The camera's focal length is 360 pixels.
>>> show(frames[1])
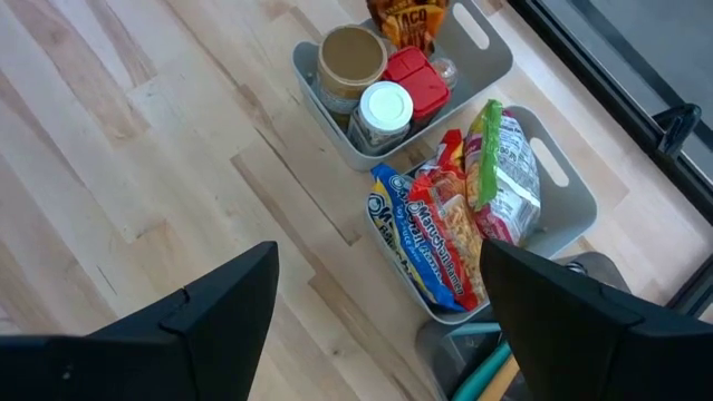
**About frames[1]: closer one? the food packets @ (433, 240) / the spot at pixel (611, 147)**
The food packets @ (433, 240)

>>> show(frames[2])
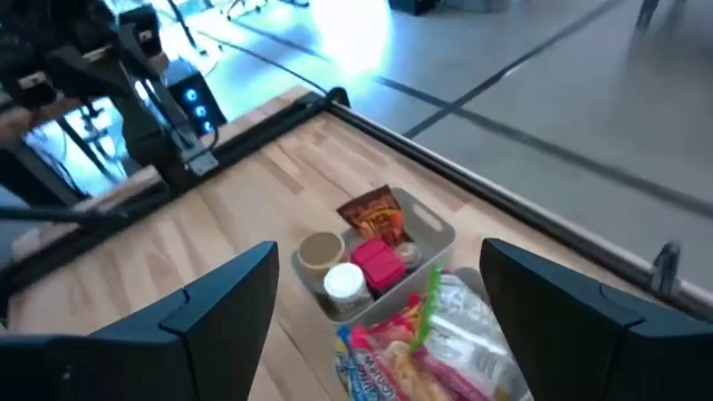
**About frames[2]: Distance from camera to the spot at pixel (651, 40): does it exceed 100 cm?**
Yes

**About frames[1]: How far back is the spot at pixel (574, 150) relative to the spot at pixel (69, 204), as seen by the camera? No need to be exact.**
Roughly 7 cm

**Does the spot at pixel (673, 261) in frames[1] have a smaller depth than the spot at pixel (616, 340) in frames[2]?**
No

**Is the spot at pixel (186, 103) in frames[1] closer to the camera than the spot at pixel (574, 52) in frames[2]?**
Yes

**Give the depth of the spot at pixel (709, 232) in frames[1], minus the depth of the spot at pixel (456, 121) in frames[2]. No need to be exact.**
-175 cm

